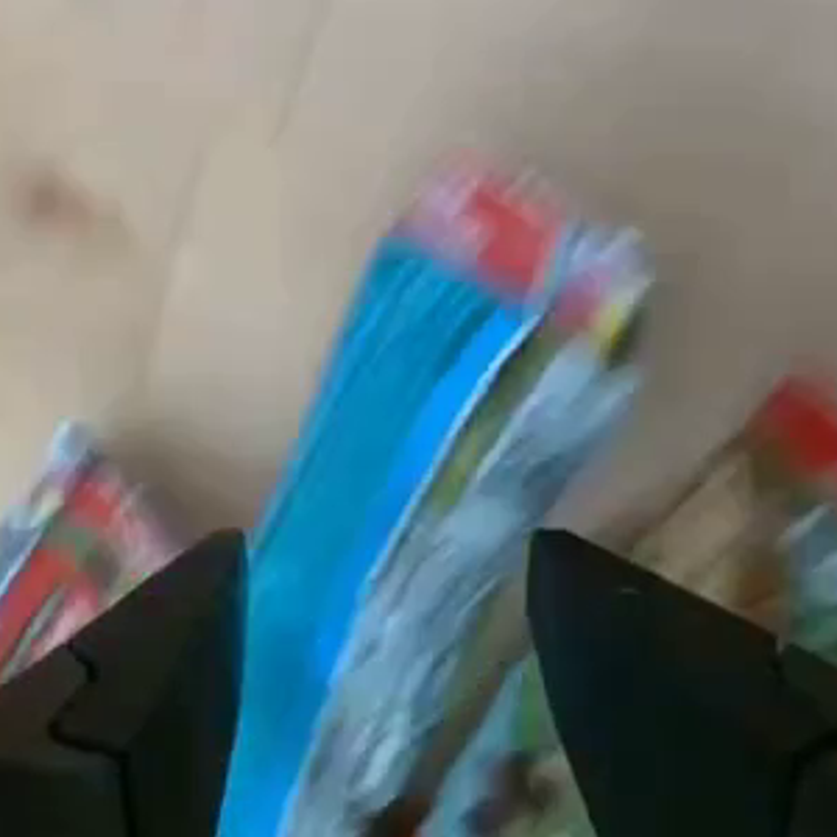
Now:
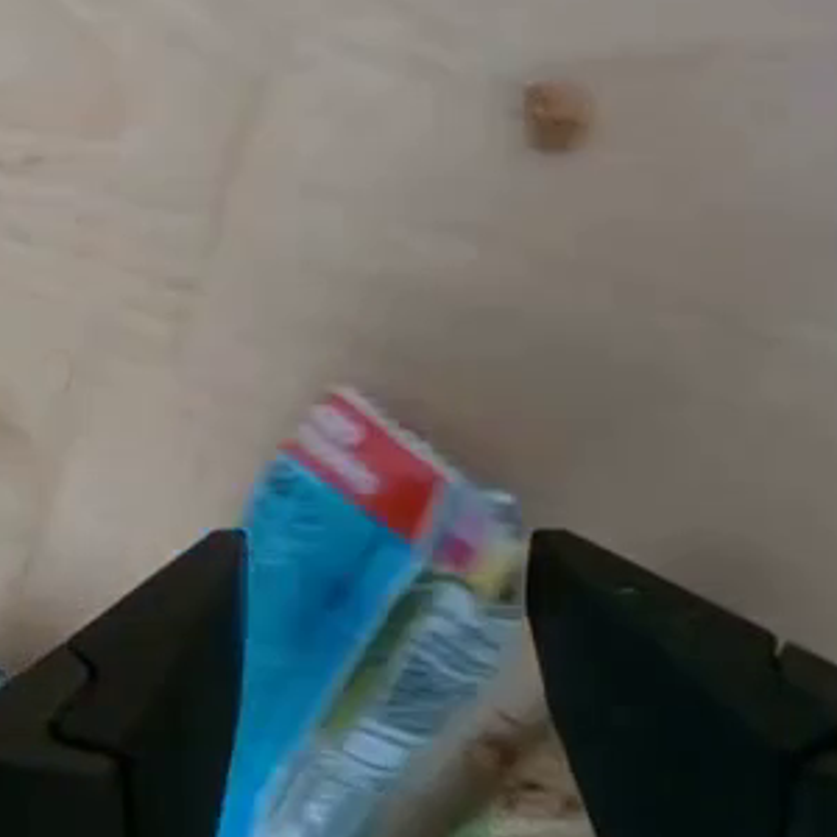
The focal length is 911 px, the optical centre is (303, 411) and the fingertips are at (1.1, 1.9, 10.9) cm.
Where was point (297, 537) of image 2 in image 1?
[409, 302]
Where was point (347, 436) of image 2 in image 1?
[461, 202]
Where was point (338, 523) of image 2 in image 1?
[450, 289]
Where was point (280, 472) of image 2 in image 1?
[392, 246]
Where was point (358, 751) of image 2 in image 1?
[462, 530]
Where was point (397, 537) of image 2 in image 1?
[511, 296]
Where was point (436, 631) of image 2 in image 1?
[551, 394]
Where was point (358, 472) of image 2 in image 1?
[472, 236]
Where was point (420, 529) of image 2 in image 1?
[536, 284]
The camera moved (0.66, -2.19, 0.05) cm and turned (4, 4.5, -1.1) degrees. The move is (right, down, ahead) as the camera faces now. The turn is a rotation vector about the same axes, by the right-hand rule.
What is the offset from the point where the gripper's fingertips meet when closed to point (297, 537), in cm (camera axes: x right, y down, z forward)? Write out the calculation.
Match in image 1: (409, 302)
Lens distortion: small
Corrected for the turn = (409, 302) rotated by (-4, -4.5, 1.1) degrees = (338, 368)
Disparity in y = 368 - 537 = -169 px
Pixels from centre = 368 - 411 = -43 px
Depth = (focal length * move down - pixels from centre * move ahead) / disparity = (911 * (-2.19) - (-43) * 0.05) / (-169) = (-1995.09 - (-2.15)) / (-169) = -1992.94 / (-169) = 11.8 cm
Right of the camera = (x - centre x) * depth / focal length = (297 - 303) * 11.8 / 911 = -0.1 cm
Down from the camera = (y - centre y) * depth / focal length = (537 - 411) * 11.8 / 911 = 1.6 cm
Offset = (right, down, depth) - fingertips = (-0.1, 1.6, 11.8) - (1.1, 1.9, 10.9) = (-1.2, -0.3, 0.9) cm
Would the fingertips close on that exact spot? maybe
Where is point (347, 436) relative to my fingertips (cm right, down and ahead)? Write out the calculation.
Match in image 1: (461, 202)
Lens distortion: small
Corrected for the turn = (461, 202) rotated by (-4, -4.5, 1.1) degrees = (390, 272)
Disparity in y = 272 - 436 = -164 px
Pixels from centre = 272 - 411 = -139 px
Depth = (focal length * move down - pixels from centre * move ahead) / disparity = (911 * (-2.19) - (-139) * 0.05) / (-164) = (-1995.09 - (-6.95)) / (-164) = -1988.14 / (-164) = 12.1 cm
Right of the camera = (x - centre x) * depth / focal length = (347 - 303) * 12.1 / 911 = 0.6 cm
Down from the camera = (y - centre y) * depth / focal length = (436 - 411) * 12.1 / 911 = 0.3 cm
Offset = (right, down, depth) - fingertips = (0.6, 0.3, 12.1) - (1.1, 1.9, 10.9) = (-0.5, -1.6, 1.2) cm
Would the fingertips close on that exact spot? no
